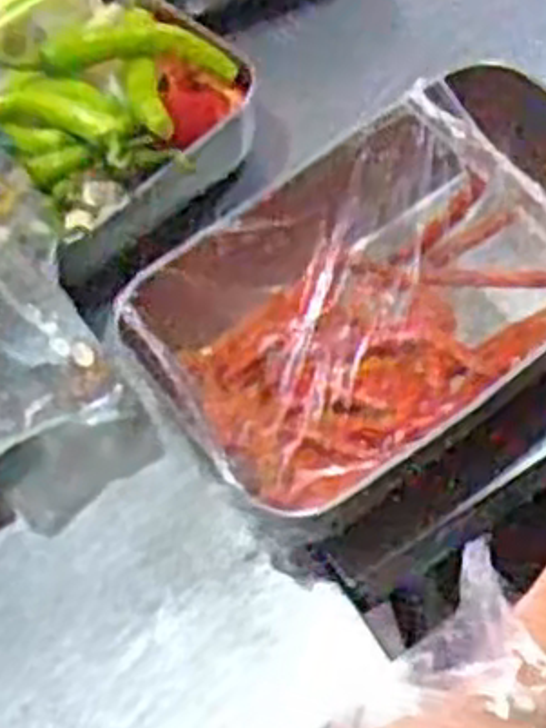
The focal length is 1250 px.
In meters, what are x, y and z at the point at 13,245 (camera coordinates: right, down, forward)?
(-0.114, -0.053, 0.569)

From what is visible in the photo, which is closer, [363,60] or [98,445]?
[98,445]

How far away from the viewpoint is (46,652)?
21.29 inches

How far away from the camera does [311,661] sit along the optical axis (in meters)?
0.508

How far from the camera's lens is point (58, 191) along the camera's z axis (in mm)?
597

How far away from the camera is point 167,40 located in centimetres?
62.7

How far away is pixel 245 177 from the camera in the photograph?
2.190 ft

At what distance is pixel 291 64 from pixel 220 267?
193mm

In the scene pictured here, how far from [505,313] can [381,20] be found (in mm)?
221

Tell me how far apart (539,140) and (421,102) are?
67 millimetres

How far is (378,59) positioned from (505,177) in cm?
17.5

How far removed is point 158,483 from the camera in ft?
1.839

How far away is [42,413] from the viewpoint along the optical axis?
536 millimetres

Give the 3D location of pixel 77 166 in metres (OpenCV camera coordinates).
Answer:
(-0.092, -0.094, 0.598)

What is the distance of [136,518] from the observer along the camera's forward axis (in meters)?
0.557

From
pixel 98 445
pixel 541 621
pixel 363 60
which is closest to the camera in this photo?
pixel 541 621

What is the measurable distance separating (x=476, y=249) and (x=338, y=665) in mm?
193

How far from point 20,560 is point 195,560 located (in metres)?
0.076

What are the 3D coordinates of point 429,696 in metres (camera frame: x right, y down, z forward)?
(0.045, 0.094, 0.369)

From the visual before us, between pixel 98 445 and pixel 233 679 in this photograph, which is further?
pixel 98 445

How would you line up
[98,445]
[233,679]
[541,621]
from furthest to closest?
[98,445] → [233,679] → [541,621]

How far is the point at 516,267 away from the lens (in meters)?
0.564

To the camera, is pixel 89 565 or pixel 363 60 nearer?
pixel 89 565
